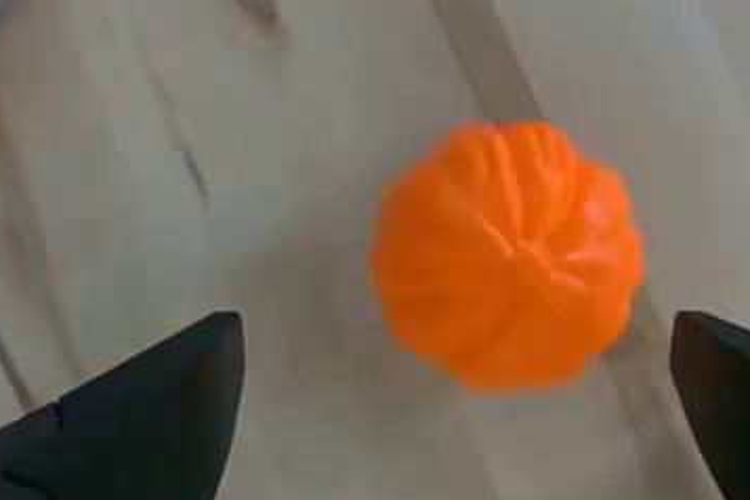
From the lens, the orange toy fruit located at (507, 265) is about 5 inches away.
